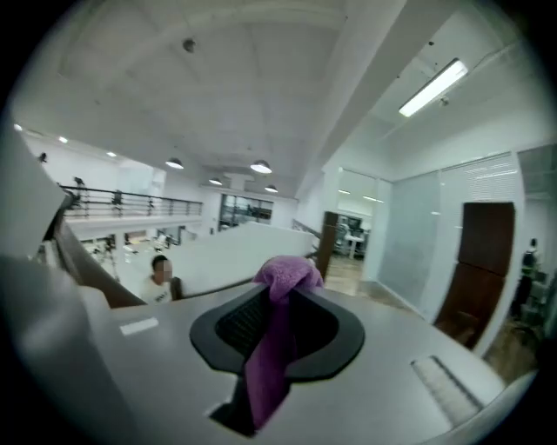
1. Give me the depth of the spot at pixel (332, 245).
138.3 centimeters
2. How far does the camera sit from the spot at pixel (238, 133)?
371.8 centimeters
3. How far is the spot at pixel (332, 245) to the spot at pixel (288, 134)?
352.3 centimeters
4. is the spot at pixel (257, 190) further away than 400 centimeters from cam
yep
